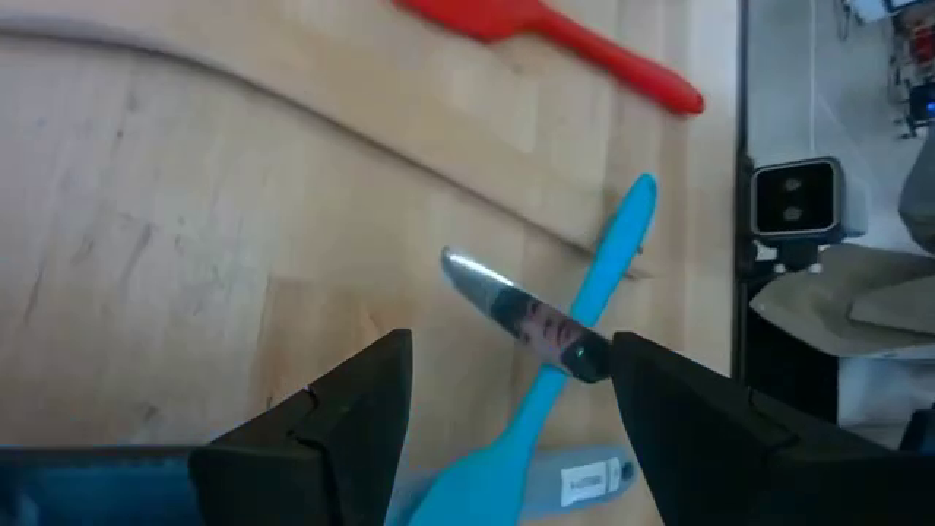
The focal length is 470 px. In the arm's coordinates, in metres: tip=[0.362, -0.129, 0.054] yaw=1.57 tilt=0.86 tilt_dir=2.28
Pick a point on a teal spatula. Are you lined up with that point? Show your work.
Teal spatula: at (475, 494)
Where the gripper would land, going straight down: (416, 350)
Error right in the image ≈ 0.007 m
Error up in the image ≈ -0.037 m
Image right, in the arm's axes = (cos(yaw), sin(yaw)) = (cos(1.57), sin(1.57)) = (0.001, 1.000)
Image up, in the arm's axes = (-sin(yaw), cos(yaw)) = (-1.000, 0.001)
Move = error right × image right + error up × image up = 0.007 × (0.001, 1.000) + (-0.037) × (-1.000, 0.001) = (0.037, 0.007) m
Goal = tip + move = (0.362, -0.129) + (0.037, 0.007) = (0.399, -0.122) m
Distance to move = √(0.037² + 0.007²) = 0.038 m
Lined up (within 0.02 m)? 0.038 ≥ 0.02, so no
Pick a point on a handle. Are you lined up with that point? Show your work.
Handle: at (650, 78)
Where the gripper would land, going straight down: (416, 350)
Error right in the image ≈ 0.118 m
Error up in the image ≈ 0.127 m
Image right, in the arm's axes = (cos(yaw), sin(yaw)) = (cos(1.57), sin(1.57)) = (0.001, 1.000)
Image up, in the arm's axes = (-sin(yaw), cos(yaw)) = (-1.000, 0.001)
Move = error right × image right + error up × image up = 0.118 × (0.001, 1.000) + 0.127 × (-1.000, 0.001) = (-0.127, 0.118) m
Goal = tip + move = (0.362, -0.129) + (-0.127, 0.118) = (0.235, -0.011) m
Distance to move = √((-0.127)² + 0.118²) = 0.173 m
Lined up (within 0.02 m)? 0.173 ≥ 0.02, so no
